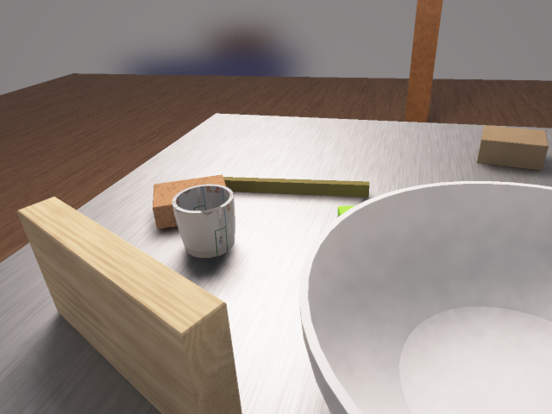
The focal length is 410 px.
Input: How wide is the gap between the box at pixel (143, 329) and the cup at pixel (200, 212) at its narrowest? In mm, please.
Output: 81
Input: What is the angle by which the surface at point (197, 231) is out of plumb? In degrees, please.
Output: 3
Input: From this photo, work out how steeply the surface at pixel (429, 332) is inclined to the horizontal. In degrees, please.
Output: 0
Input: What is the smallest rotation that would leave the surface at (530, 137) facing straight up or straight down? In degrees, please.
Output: 0
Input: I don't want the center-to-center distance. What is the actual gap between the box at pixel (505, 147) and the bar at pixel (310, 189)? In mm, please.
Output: 162
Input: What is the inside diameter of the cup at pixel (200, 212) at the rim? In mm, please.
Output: 47
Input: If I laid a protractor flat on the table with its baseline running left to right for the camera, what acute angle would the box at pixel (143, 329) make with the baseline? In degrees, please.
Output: 41
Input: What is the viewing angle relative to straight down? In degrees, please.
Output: 61
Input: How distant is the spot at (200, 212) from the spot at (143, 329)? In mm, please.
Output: 154
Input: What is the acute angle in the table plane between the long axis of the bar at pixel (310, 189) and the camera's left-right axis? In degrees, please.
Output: 10
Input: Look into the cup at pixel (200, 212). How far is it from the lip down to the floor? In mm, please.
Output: 46
